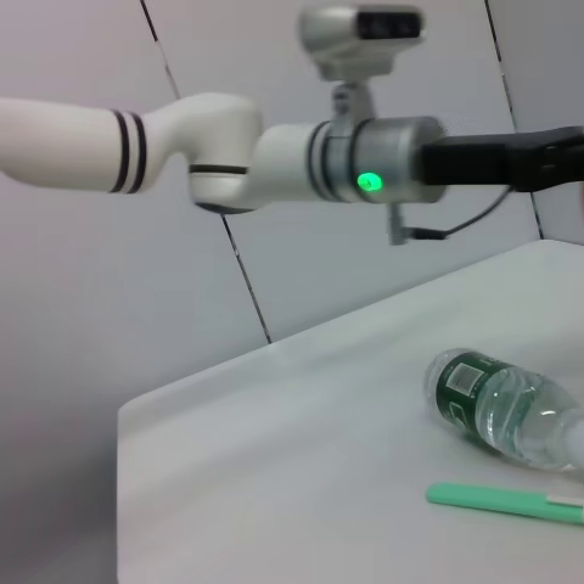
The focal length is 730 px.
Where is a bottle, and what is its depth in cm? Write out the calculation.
Position in the image: (500, 402)
Edges: (505, 454), (543, 377)
Span in pixels = sqrt((543 - 505)**2 + (454 - 377)**2) = 86 px
Real span ~ 5.9 cm
Distance = focal length * real span / span in pixels = 730 * 5.9 / 86 = 50.1 cm
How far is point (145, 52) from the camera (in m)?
0.827
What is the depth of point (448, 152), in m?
0.464
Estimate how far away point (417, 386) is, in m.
0.683
